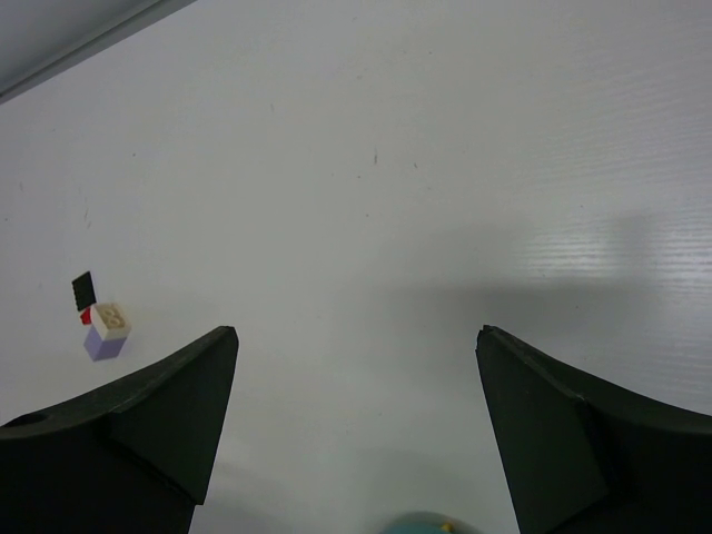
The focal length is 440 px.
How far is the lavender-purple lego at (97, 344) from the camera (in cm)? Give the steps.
Physical size: about 4.4 cm
Edges: (85, 340), (118, 353)
Size in pixels = sqrt((118 - 85)^2 + (353 - 340)^2) = 35 px
Distance from the camera = focal length * physical size / size in pixels = 440 * 4.4 / 35 = 55.3 cm
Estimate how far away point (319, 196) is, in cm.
40.8
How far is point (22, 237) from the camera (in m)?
0.725
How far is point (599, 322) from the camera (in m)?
0.292
